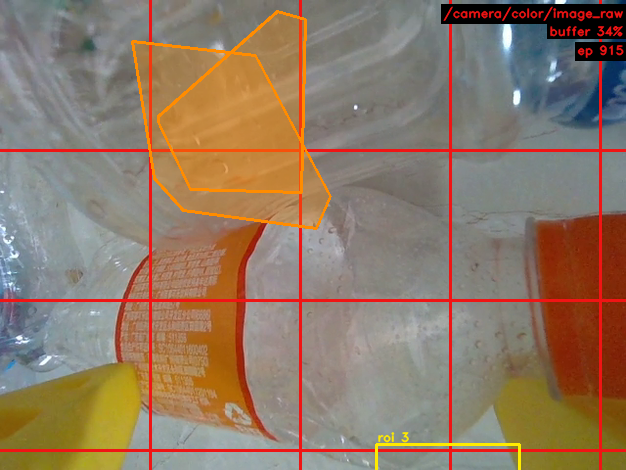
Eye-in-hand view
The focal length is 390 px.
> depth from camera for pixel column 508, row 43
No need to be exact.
9cm, roughly.
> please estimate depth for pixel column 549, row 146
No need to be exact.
I'd say 9cm.
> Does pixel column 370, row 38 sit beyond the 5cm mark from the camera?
Yes.
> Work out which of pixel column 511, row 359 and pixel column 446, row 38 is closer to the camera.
I'd say pixel column 511, row 359.
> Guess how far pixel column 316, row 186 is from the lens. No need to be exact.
Roughly 12cm from the viewpoint.
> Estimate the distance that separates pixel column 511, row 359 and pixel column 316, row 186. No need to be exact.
I get 7cm.
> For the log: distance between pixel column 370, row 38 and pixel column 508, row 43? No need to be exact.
That's roughly 3cm.
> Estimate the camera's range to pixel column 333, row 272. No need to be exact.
Pixel column 333, row 272 sits about 9cm away.
